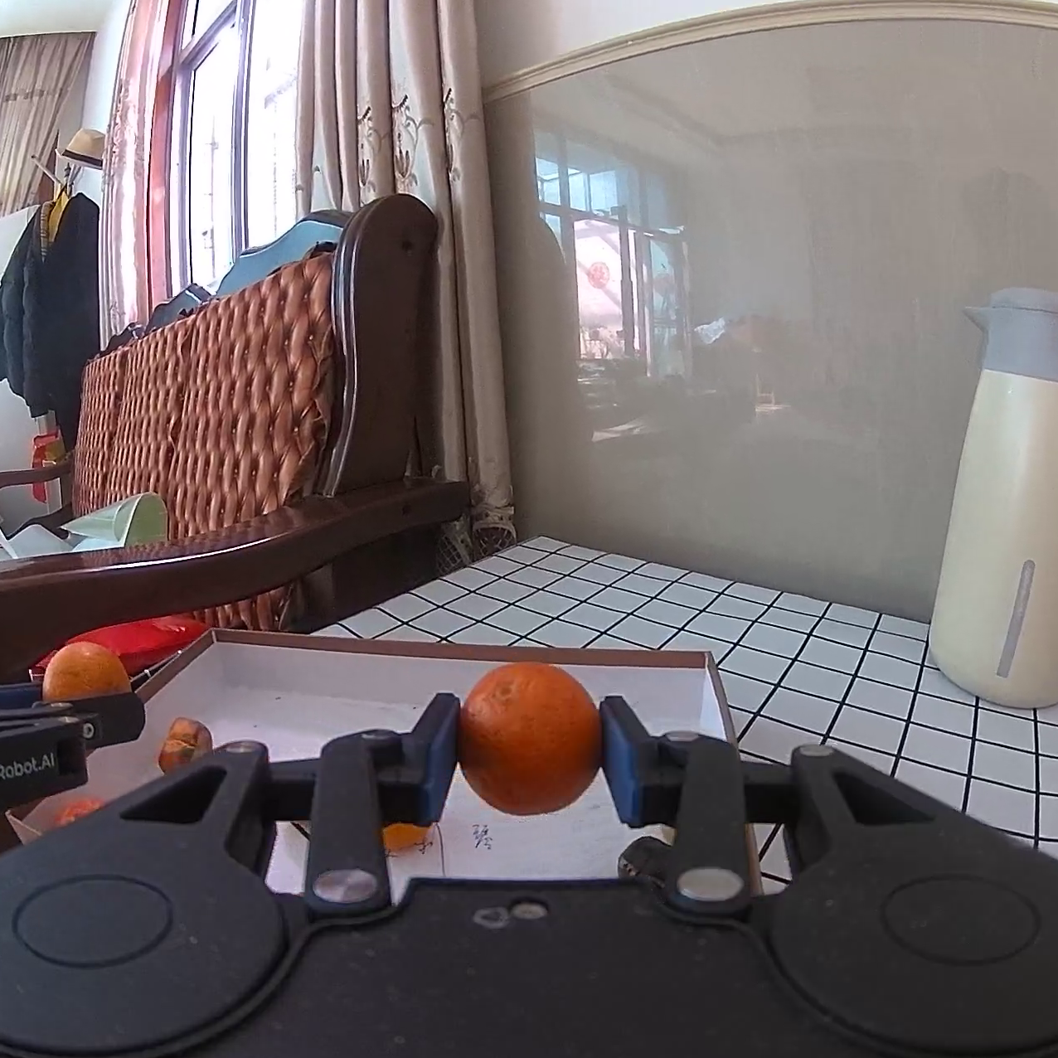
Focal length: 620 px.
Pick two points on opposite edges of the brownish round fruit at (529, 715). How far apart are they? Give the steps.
True size ≈ 3.4 cm
Edge pixels: (529, 662), (529, 814)
Size in pixels = 814 - 662 = 152 px
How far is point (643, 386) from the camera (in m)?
0.598
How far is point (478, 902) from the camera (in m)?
0.055
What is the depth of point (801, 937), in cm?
4.6
